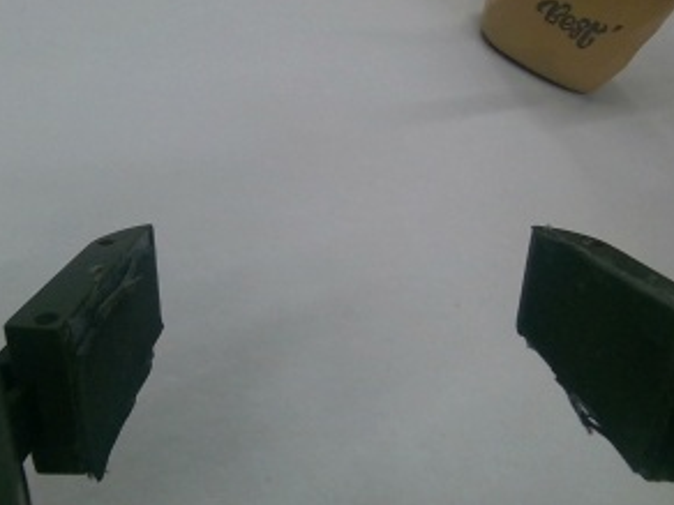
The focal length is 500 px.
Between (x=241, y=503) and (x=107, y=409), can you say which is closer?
(x=107, y=409)

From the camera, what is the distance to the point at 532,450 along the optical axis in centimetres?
15.8

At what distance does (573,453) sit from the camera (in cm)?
16.3

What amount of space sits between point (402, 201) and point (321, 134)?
4.3 cm

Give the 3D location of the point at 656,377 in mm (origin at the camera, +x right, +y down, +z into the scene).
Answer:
(44, 17, 73)

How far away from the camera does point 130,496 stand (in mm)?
115

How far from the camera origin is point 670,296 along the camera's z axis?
74mm

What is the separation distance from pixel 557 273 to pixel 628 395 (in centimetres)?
2.3

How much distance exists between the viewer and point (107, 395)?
0.07 metres

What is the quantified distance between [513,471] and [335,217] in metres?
0.10

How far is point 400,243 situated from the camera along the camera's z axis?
18.7 centimetres

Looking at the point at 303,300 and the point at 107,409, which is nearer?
the point at 107,409

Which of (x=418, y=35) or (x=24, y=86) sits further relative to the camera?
(x=418, y=35)

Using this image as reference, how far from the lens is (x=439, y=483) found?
0.14 meters

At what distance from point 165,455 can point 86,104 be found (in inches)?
5.01

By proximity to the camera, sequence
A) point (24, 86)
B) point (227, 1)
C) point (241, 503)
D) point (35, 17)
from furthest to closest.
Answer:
point (227, 1), point (35, 17), point (24, 86), point (241, 503)

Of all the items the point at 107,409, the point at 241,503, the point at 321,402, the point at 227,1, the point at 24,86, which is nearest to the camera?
the point at 107,409

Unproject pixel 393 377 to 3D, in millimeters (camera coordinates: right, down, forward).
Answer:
(17, 38, 156)

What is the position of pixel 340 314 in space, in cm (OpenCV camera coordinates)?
(0.1, 2.0, 16.2)

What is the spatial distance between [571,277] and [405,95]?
0.17m

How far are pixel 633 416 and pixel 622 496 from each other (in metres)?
0.11

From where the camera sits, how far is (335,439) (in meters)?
0.14

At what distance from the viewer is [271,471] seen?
0.13m
